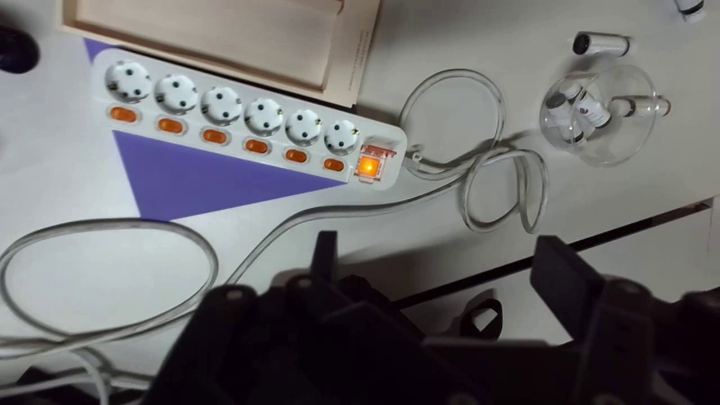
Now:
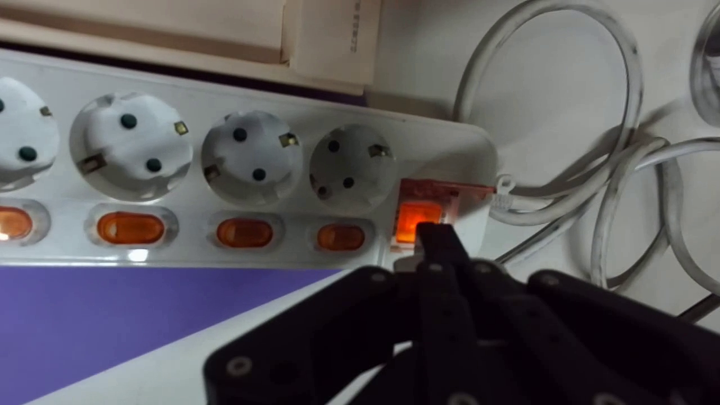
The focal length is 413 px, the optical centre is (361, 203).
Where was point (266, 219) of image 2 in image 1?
[304, 152]
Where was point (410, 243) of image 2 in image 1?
[364, 173]
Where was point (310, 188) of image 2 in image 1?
[323, 143]
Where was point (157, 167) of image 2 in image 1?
[267, 126]
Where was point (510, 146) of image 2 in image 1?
[427, 140]
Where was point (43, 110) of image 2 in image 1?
[237, 100]
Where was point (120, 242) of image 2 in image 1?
[252, 151]
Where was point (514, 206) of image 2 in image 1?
[421, 168]
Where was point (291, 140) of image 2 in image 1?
[319, 122]
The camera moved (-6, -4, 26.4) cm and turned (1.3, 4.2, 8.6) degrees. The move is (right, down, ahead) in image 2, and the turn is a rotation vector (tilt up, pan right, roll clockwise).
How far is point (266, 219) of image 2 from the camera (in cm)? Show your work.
Same point in image 1: (304, 152)
Lens distortion: small
With the camera's turn undone = (304, 152) rotated by (-1.3, -4.2, -8.6) degrees = (267, 172)
Parallax in y = 172 − 219 = -47 px
Pixels from centre = 172 − 203 = -31 px
Depth = (focal length × move down − pixels from centre × move ahead) ÷ parallax = (413 × (-4) − (-31) × 26.4) ÷ (-47) = (-1652 − (-818.4)) ÷ (-47) = -833.6 ÷ (-47) = 17.7 cm
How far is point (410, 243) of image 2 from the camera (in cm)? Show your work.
Same point in image 1: (364, 173)
Lens distortion: small
With the camera's turn undone = (364, 173) rotated by (-1.3, -4.2, -8.6) degrees = (330, 184)
Parallax in x = 330 − 410 = -80 px
Pixels from centre = 330 − 361 = -31 px
Depth = (focal length × move right − pixels from centre × move ahead) ÷ parallax = (413 × (-6) − (-31) × 26.4) ÷ (-80) = (-2478 − (-818.4)) ÷ (-80) = -1659.6 ÷ (-80) = 20.7 cm
